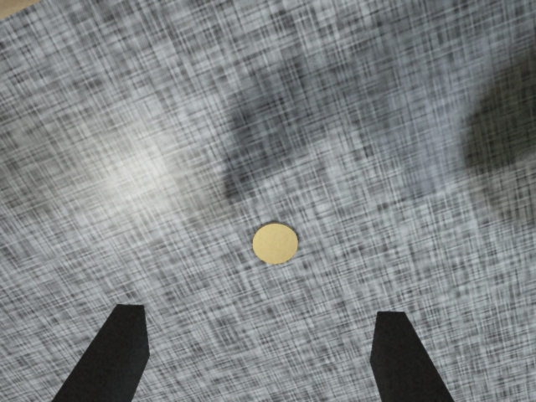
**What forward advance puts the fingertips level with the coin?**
Around 0.076m

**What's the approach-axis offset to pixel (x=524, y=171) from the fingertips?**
Around 0.081m

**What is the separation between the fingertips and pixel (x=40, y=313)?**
Around 0.156m

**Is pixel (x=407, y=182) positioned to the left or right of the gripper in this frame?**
Right

